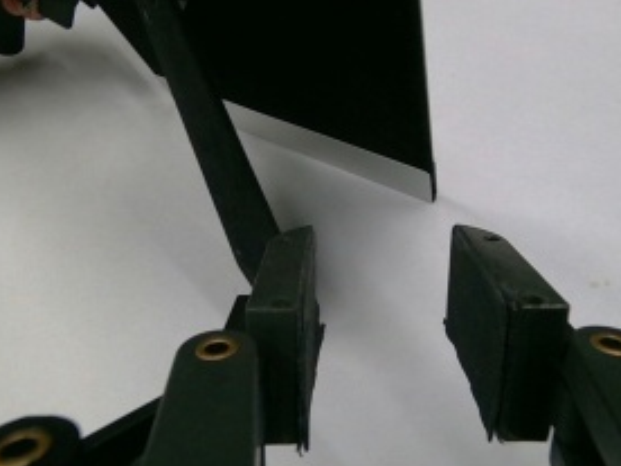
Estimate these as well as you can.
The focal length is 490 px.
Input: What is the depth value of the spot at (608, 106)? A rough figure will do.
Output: 24 centimeters
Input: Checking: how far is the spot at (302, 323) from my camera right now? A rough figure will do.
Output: 8 centimeters
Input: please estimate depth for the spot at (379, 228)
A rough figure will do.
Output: 22 centimeters
